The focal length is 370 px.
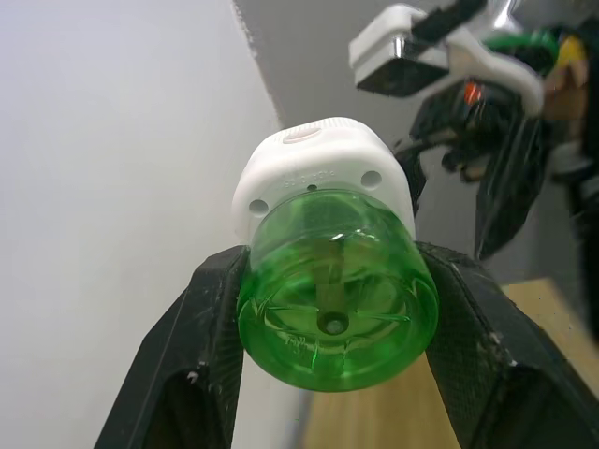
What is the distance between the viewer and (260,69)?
24.90 inches

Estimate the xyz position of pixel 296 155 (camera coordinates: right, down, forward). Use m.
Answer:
(-0.001, -0.020, 0.105)

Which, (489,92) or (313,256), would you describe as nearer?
(313,256)

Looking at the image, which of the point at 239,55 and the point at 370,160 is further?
the point at 239,55

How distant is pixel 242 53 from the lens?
0.619 metres

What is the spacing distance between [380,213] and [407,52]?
10.9cm

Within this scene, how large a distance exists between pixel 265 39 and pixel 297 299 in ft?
2.050

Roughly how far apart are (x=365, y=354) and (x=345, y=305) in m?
0.014

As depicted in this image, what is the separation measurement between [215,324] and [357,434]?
0.366 meters

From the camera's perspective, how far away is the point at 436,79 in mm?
180

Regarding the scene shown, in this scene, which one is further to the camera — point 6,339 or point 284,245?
point 6,339

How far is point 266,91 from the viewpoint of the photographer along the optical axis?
64.5 cm

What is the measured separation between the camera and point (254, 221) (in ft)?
0.361

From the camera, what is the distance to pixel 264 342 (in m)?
0.083

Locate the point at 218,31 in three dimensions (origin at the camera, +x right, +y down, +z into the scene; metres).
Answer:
(-0.127, -0.301, 0.567)

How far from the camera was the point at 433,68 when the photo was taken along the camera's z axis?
17.3cm

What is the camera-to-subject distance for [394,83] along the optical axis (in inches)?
7.14

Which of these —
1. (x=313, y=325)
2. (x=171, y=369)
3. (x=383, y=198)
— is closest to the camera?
(x=171, y=369)

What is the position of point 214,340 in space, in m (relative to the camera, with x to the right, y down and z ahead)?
(-0.015, 0.020, 0.064)

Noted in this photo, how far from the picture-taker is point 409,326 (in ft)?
0.264

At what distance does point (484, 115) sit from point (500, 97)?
0.011m

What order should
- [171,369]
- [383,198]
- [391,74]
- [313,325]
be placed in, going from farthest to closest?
1. [391,74]
2. [383,198]
3. [313,325]
4. [171,369]

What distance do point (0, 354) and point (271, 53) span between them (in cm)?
57.1
